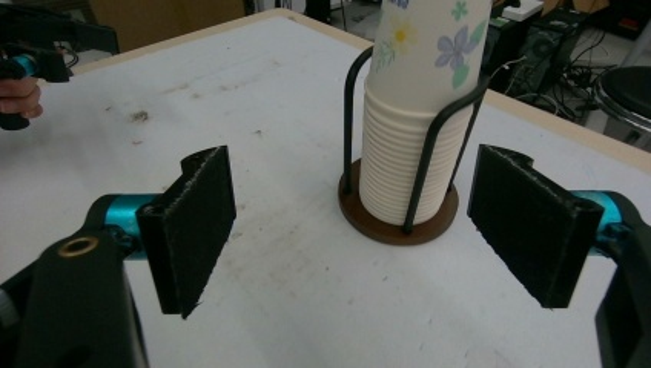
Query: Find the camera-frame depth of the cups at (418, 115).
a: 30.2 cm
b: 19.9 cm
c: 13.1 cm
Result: b
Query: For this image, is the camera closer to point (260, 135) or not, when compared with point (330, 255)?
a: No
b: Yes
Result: a
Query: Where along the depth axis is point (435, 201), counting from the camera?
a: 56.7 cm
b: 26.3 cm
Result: b
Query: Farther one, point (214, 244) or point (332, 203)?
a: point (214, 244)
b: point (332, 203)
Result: b
